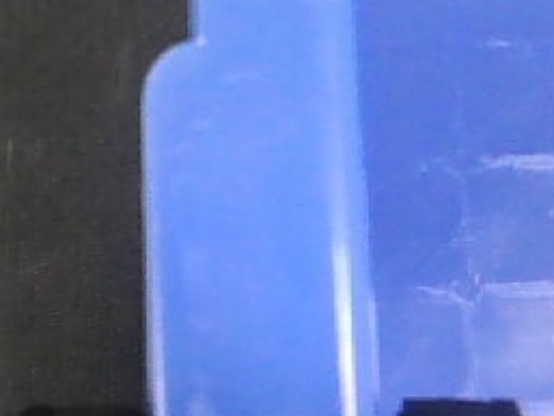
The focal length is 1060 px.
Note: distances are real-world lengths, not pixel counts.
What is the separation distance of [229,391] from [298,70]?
2.9cm

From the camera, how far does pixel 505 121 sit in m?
0.27

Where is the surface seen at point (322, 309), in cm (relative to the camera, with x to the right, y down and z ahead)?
(0.4, 0.9, 9.2)

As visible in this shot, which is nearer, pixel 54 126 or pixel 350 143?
pixel 350 143

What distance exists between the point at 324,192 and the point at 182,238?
0.01 m

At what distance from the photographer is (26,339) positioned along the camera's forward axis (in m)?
0.34

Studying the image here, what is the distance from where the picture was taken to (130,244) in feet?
1.11

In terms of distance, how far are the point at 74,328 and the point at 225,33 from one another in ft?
0.82

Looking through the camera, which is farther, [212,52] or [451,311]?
[451,311]

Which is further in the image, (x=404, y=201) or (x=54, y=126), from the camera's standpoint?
(x=54, y=126)

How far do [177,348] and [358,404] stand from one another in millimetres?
16

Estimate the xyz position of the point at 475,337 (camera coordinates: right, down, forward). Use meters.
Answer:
(0.048, 0.032, 0.262)

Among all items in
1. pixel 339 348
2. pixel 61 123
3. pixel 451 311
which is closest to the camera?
pixel 339 348

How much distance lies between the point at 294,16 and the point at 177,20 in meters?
0.25

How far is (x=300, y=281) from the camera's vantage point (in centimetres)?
9.2

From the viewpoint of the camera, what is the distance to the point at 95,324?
331 millimetres

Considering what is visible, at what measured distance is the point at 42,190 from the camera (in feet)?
1.14

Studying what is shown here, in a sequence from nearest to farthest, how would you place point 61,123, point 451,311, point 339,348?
point 339,348 < point 451,311 < point 61,123

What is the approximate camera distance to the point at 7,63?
35.3cm

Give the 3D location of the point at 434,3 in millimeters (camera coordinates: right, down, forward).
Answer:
(40, -52, 270)

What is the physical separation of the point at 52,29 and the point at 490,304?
0.18 m

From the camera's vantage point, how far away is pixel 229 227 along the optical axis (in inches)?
3.66

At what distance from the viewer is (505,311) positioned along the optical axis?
0.26 metres
